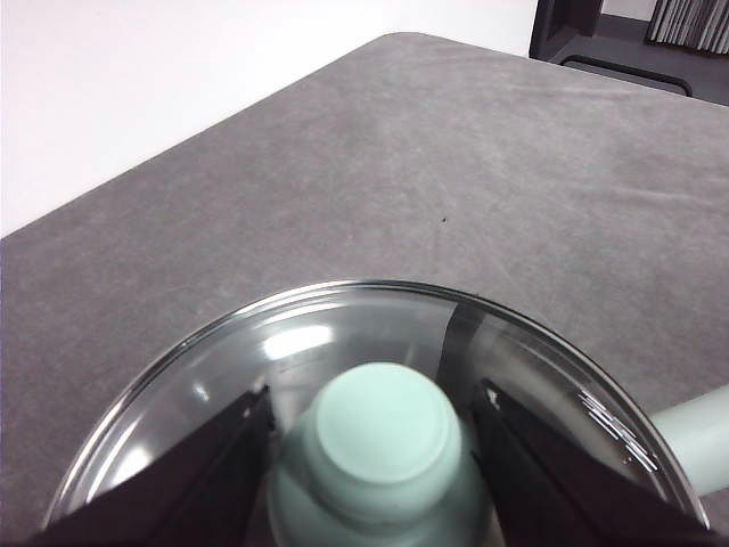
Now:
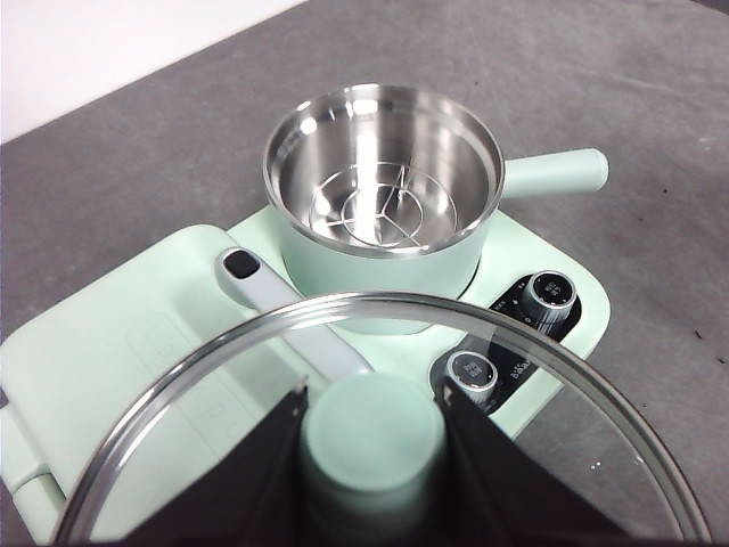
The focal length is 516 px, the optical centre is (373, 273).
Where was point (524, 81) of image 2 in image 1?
[507, 209]
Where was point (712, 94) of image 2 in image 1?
out of view
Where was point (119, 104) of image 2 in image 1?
out of view
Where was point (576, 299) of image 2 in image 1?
out of view
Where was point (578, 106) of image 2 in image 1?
[589, 236]
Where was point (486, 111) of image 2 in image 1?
[470, 258]
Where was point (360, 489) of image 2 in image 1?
moved
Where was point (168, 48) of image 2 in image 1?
out of view
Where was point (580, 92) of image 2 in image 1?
[584, 216]
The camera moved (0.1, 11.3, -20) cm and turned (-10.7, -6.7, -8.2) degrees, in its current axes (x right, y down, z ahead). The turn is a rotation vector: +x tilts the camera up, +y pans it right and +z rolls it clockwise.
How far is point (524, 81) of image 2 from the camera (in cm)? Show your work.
Same point in image 1: (507, 209)
Lens distortion: small
With the camera's turn undone = (507, 209) rotated by (10.7, 6.7, 8.2) degrees = (596, 129)
Disparity in x = 596 - 524 = 72 px
Pixels from centre = 596 - 373 = 223 px
Depth = (focal length * move right - pixels from centre * move ahead) / disparity = (516 * 0.1 - 223 * (-20)) / 72 = (51.6 - (-4460)) / 72 = 4511.6 / 72 = 62.7 cm
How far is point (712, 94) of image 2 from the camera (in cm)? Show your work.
Same point in image 1: out of view, so can't triangulate
Depth by eye ≈ 61.2 cm
